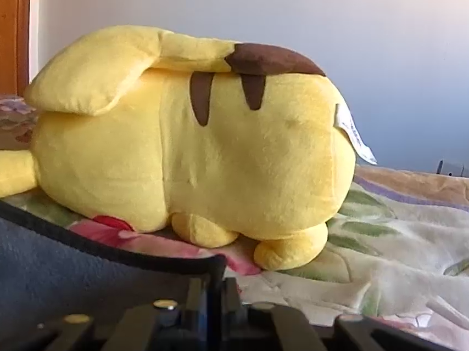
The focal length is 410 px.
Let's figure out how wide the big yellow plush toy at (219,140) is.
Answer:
~21.2 centimetres
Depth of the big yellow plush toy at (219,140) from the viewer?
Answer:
~39.4 centimetres
